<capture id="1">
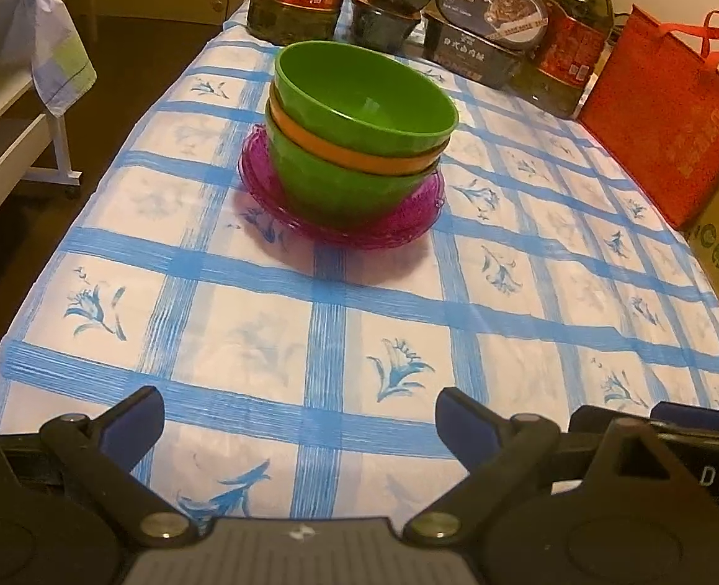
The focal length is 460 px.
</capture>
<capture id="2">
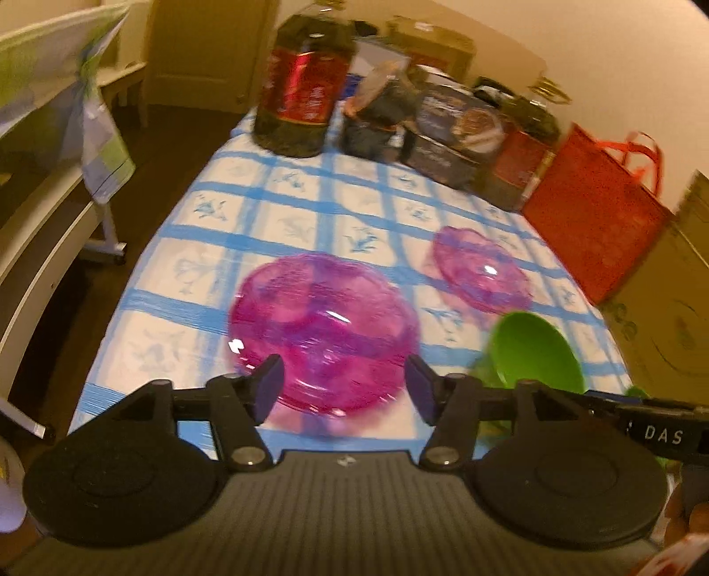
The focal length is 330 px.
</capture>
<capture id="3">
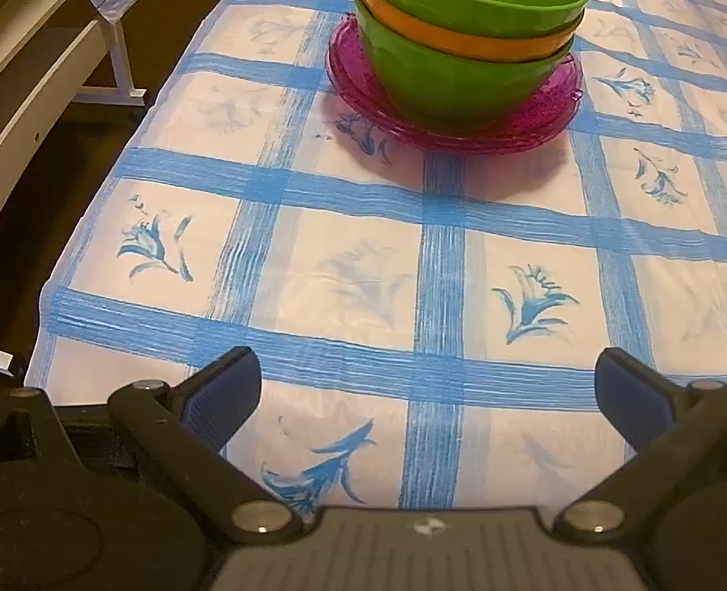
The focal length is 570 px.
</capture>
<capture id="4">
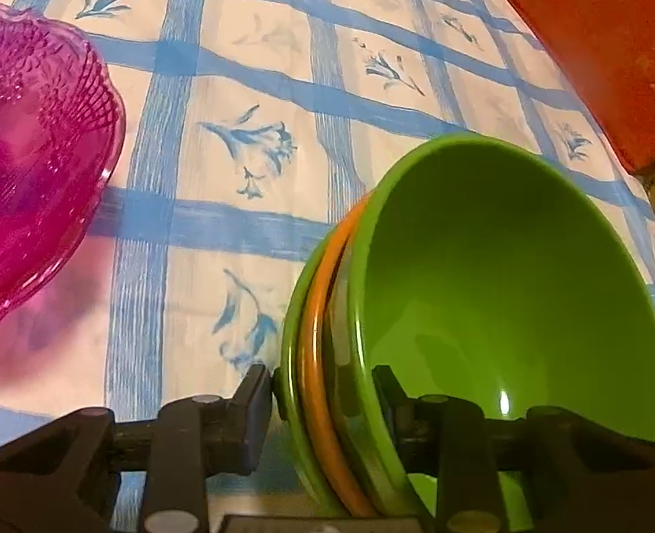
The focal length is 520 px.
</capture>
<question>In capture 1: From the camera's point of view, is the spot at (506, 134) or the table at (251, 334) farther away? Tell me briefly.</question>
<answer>The spot at (506, 134), by depth.</answer>
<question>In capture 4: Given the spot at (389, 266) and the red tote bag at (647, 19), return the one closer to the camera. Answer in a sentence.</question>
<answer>It's the spot at (389, 266).</answer>
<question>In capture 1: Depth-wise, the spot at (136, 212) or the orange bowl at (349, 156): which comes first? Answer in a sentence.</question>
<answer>That's the orange bowl at (349, 156).</answer>
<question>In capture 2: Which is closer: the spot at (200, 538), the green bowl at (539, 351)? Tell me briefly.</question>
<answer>The spot at (200, 538), I think.</answer>
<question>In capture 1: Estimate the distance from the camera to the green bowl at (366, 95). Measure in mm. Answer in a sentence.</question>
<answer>The depth is 394 mm.</answer>
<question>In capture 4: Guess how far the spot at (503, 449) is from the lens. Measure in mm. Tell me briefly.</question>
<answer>Around 98 mm.</answer>
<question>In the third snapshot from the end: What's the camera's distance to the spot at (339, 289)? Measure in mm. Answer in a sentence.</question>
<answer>The camera is 365 mm from the spot at (339, 289).</answer>
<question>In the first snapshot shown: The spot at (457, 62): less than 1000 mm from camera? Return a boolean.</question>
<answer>true</answer>
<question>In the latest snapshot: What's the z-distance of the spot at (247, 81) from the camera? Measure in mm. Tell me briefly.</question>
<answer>Estimated at 319 mm.</answer>
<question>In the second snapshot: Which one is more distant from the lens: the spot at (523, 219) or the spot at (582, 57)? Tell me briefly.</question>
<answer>The spot at (582, 57), by depth.</answer>
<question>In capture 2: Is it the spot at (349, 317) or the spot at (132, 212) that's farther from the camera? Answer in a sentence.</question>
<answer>I'd go with the spot at (132, 212).</answer>
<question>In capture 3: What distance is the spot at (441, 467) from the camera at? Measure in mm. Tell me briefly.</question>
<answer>Somewhere near 264 mm.</answer>
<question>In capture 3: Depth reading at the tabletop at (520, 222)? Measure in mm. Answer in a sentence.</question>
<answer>It's about 351 mm away.</answer>
